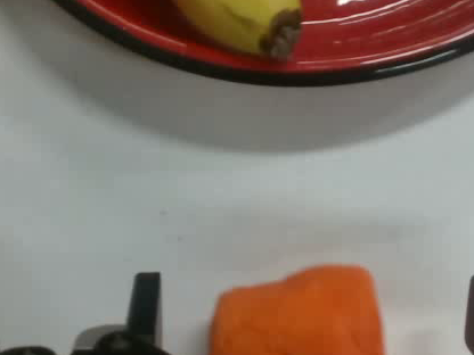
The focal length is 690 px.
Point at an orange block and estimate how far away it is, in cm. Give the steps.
Location: (301, 338)
Endpoints: (210, 338), (382, 334)
Span in pixels = sqrt((382 - 210)^2 + (338 - 334)^2) = 172 px
Real span: about 4.9 cm
Depth = focal length * real span / span in pixels = 690 * 4.9 / 172 = 19.7 cm
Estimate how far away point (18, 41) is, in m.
0.257
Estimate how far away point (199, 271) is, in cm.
23.9
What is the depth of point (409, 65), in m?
0.216
